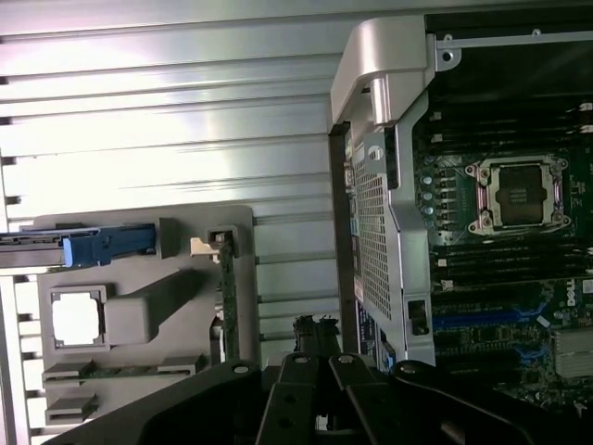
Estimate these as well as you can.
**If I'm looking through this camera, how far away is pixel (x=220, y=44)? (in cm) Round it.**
36 cm

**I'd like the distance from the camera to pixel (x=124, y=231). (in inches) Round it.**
11 in

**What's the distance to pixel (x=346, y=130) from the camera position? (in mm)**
332 mm

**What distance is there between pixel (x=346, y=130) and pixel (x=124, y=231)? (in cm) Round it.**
21 cm

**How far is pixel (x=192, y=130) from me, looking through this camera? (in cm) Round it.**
36 cm

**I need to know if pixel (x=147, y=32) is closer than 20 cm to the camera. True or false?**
false

